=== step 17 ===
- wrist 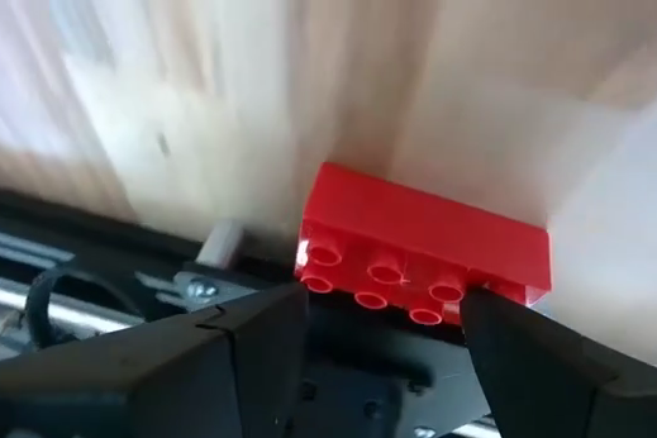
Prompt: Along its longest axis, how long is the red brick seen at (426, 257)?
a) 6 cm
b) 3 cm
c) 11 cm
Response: a

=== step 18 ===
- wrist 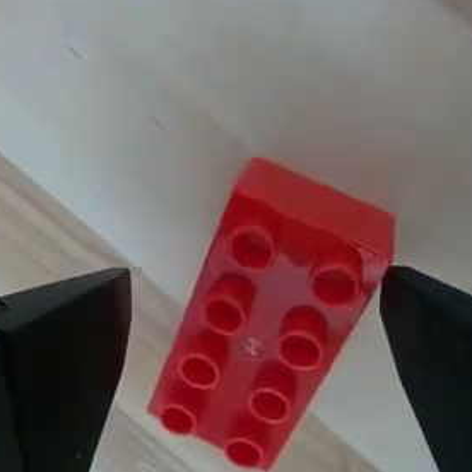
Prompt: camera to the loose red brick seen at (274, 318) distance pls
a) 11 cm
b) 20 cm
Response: a

